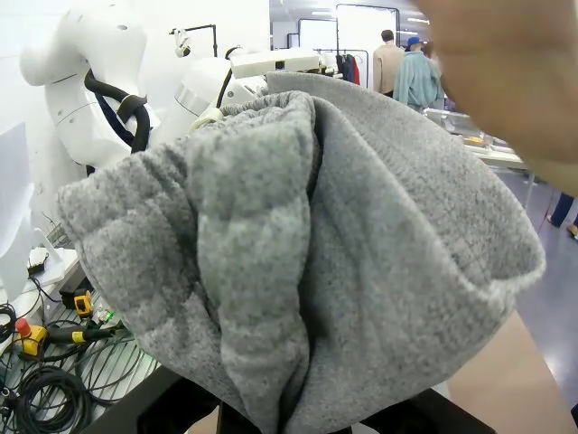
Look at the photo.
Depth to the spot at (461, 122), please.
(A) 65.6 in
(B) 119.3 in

A

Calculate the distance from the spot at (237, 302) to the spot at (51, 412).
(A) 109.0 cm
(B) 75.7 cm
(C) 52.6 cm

B

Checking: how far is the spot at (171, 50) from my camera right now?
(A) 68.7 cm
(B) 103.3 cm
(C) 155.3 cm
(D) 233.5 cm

D

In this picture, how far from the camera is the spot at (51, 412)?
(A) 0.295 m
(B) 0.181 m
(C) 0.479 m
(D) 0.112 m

C

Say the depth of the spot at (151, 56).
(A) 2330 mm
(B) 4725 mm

A

